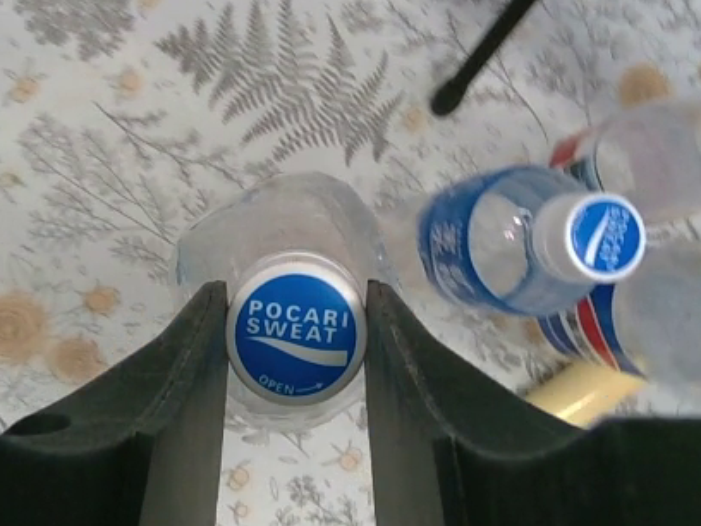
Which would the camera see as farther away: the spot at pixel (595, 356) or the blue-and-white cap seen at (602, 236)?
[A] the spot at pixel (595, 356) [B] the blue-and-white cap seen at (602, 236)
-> A
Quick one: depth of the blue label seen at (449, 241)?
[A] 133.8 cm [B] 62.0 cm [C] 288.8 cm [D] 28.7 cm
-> D
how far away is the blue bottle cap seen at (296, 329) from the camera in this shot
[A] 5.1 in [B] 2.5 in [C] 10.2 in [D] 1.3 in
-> A
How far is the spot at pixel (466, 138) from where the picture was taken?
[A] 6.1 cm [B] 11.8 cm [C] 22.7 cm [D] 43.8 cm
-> D
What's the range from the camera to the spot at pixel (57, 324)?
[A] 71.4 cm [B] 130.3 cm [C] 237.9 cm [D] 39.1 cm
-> D
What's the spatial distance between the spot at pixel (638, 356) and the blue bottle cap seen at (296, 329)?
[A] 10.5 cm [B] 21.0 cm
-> B
